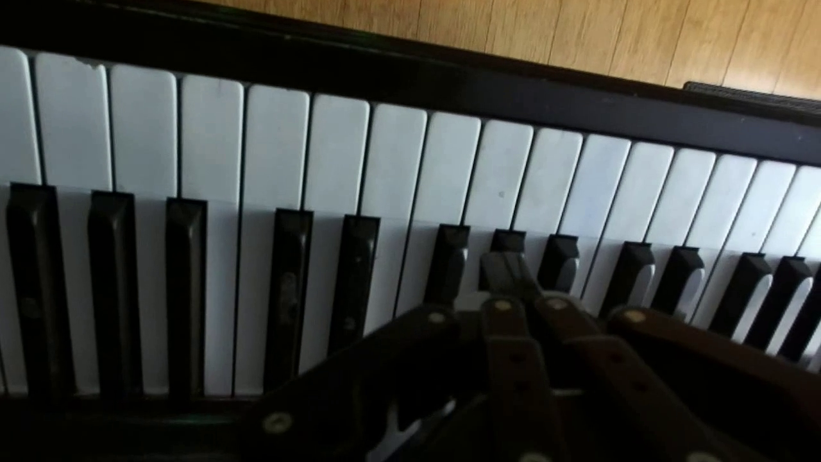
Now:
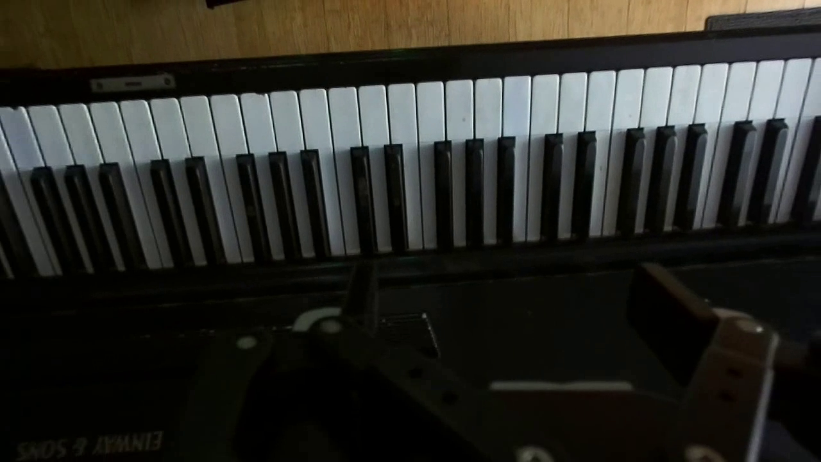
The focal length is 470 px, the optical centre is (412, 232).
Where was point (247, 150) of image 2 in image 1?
[41, 177]
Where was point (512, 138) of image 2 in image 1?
[574, 242]
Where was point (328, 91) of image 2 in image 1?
[249, 90]
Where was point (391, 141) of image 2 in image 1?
[360, 210]
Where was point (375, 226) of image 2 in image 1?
[299, 355]
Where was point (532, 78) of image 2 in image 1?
[633, 146]
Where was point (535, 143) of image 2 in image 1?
[605, 254]
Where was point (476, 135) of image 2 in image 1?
[515, 224]
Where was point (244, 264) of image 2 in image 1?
[12, 397]
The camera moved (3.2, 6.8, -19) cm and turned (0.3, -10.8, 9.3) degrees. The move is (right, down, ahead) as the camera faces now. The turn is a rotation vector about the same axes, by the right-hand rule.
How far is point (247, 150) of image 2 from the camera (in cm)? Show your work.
Same point in image 1: (41, 177)
Lens distortion: small
Without the rotation = (41, 177) rotated by (-0.3, 10.8, -9.3) degrees = (164, 233)
Shift in x = 164 - 247 = -83 px
Pixels from centre = 164 - 412 = -248 px
Depth = (focal length · move right - pixels from centre · move ahead) / shift = (470 · 3.2 - (-248) · (-19)) / (-83) = (1504 - 4712) / (-83) = -3208 / (-83) = 38.7 cm
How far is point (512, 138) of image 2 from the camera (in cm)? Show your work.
Same point in image 1: (574, 242)
Lens distortion: small
Without the rotation = (574, 242) rotated by (-0.3, 10.8, -9.3) degrees = (681, 209)
Shift in x = 681 - 512 = 169 px
Pixels from centre = 681 - 412 = 269 px
Depth = (focal length · move right - pixels from centre · move ahead) / shift = (470 · 3.2 - 269 · (-19)) / 169 = (1504 - (-5111)) / 169 = 6615 / 169 = 39.1 cm
